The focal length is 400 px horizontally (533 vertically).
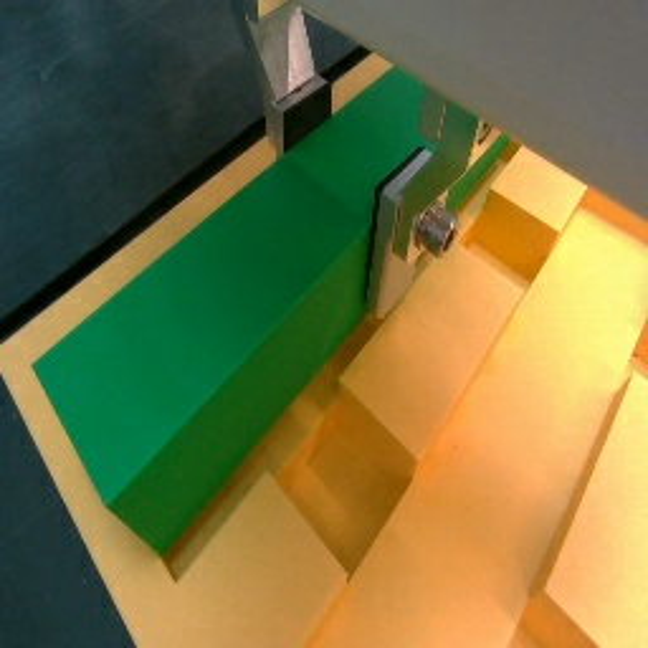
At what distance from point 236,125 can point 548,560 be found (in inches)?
10.15

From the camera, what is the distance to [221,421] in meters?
0.10

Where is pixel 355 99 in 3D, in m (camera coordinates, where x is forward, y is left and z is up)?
(0.146, -0.015, 0.063)

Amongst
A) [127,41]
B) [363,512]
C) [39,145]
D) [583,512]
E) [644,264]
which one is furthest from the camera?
[127,41]

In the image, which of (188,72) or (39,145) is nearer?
(39,145)

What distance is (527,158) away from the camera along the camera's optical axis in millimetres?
187

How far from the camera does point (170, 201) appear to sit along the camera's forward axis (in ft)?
0.84

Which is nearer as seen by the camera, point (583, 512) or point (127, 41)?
point (583, 512)

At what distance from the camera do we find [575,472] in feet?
0.42

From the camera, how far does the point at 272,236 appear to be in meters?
0.11

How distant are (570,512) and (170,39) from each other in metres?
0.28

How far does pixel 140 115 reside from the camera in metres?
0.24

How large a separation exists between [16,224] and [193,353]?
0.18m

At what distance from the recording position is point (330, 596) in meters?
0.10

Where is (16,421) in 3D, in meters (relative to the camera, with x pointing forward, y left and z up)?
(0.189, 0.144, -0.034)

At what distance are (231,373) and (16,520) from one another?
5.56 inches

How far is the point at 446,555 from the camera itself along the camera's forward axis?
116mm

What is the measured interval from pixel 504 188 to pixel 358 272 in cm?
9.6

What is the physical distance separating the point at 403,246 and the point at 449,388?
0.142ft

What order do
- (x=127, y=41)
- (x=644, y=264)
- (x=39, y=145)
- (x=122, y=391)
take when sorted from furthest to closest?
(x=127, y=41), (x=39, y=145), (x=644, y=264), (x=122, y=391)

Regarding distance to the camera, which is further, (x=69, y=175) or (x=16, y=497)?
(x=69, y=175)

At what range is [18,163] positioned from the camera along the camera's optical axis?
21.2 cm

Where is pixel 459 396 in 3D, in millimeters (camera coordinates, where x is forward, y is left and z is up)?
(131, -47, -17)
